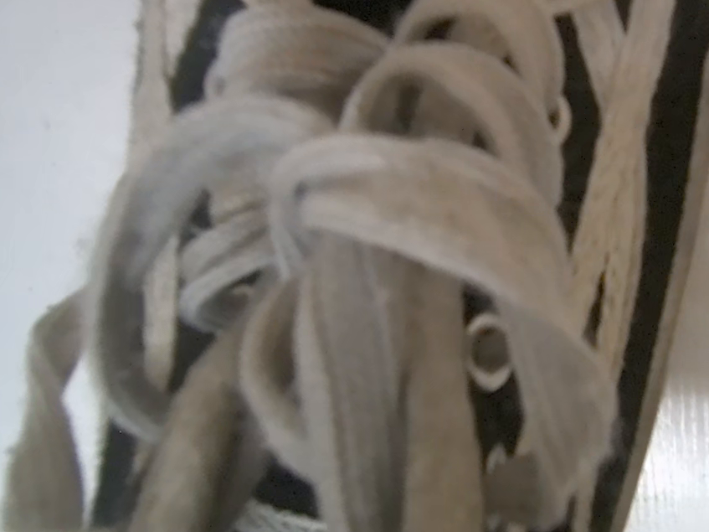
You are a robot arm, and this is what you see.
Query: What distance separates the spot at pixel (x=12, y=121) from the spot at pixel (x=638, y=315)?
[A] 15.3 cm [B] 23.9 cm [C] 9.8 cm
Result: A
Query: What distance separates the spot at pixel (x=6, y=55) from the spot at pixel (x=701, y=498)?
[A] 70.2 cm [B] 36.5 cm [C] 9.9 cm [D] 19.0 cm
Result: D
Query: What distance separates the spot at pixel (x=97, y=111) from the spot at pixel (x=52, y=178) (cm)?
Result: 2.1 cm.
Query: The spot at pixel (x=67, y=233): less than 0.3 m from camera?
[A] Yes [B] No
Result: A
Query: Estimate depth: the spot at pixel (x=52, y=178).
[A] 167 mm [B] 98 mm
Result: A
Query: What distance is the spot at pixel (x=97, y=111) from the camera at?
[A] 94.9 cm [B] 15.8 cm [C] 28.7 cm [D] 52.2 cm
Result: B
